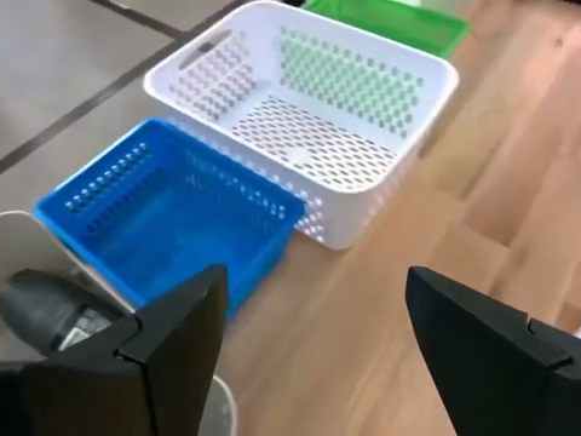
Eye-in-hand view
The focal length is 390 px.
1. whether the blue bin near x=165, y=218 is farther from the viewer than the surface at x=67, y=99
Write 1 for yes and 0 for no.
0
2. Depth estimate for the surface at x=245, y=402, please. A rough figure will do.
Approximately 24 centimetres.
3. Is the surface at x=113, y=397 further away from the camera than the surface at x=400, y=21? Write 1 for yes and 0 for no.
0
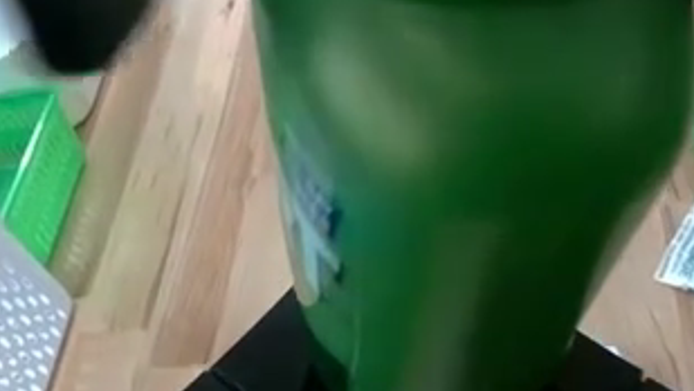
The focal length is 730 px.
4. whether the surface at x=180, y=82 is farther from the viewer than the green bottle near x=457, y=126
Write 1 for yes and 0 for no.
1
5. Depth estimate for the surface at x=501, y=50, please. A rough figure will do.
Approximately 4 centimetres.
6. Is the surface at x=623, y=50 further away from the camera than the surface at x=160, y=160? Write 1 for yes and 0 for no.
0
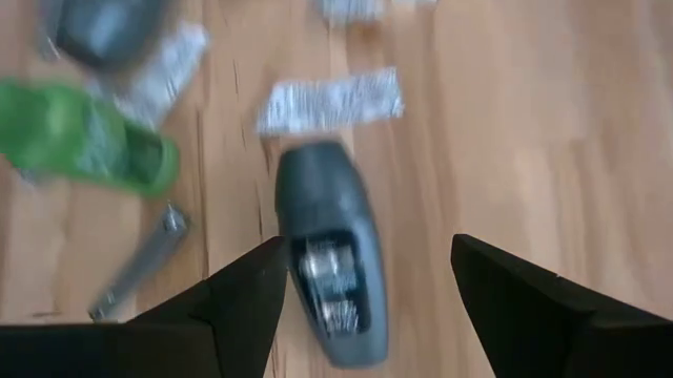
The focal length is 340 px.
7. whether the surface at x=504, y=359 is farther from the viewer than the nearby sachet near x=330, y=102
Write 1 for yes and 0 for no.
0
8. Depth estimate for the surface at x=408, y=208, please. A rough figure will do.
Approximately 19 centimetres.
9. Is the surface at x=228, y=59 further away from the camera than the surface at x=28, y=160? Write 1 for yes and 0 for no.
1
